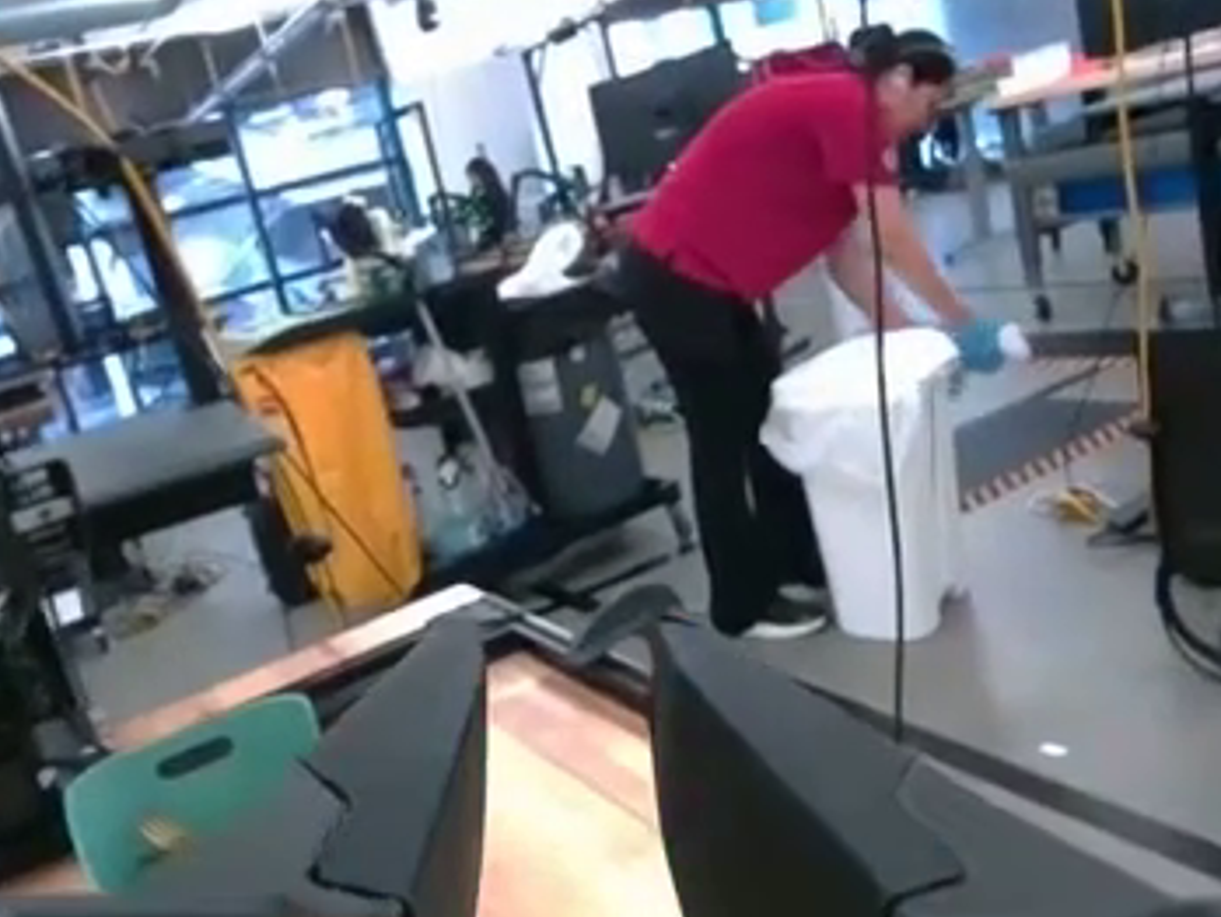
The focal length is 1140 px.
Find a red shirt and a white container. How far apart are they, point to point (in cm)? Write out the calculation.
Red shirt: at (753, 201), depth ≈ 224.1 cm
White container: at (823, 421), depth ≈ 228.3 cm
Gap in the image plane ≈ 46.0 cm
Depth gap = 228.3 − 224.1 = 4.2 cm
Straight-line distance = √(gap in the image plane² + depth gap²) = √(46.0² + 4.2²) = 46.2 cm
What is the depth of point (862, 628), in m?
2.453
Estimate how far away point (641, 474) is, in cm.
328.5
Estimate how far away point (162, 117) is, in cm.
491.6
